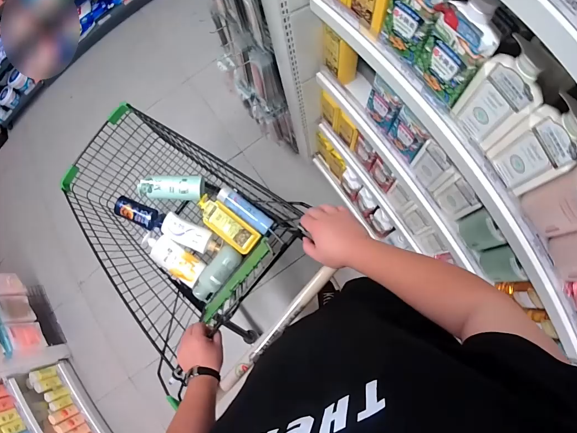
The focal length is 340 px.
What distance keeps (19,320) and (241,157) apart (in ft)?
4.87

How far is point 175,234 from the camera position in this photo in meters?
1.14

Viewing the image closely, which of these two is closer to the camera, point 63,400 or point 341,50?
point 341,50

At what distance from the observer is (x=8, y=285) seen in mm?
1360

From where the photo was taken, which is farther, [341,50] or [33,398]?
[33,398]

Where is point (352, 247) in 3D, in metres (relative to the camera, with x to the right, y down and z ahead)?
(0.106, 0.050, 0.554)

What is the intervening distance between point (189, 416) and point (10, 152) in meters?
2.71

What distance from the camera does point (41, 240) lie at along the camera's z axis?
182.2cm

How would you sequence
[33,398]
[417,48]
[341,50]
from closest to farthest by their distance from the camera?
[417,48]
[341,50]
[33,398]

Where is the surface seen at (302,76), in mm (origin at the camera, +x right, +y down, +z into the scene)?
(37, -403, 920)

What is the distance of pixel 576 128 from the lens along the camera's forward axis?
278 millimetres

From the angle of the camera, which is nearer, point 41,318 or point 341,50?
point 341,50

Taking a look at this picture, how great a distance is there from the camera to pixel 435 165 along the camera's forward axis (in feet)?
2.20

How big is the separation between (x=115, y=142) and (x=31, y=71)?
175.1 centimetres

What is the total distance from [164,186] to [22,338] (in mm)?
1143

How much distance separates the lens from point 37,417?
47.92 inches

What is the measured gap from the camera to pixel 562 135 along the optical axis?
29.8 cm

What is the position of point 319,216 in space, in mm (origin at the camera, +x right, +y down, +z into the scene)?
(56, 0, 623)

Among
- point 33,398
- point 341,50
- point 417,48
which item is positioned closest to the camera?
point 417,48

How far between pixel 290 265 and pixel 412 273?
4.015ft

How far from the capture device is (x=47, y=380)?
4.318 ft

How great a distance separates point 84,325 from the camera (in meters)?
1.65

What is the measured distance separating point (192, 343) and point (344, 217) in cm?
38.7
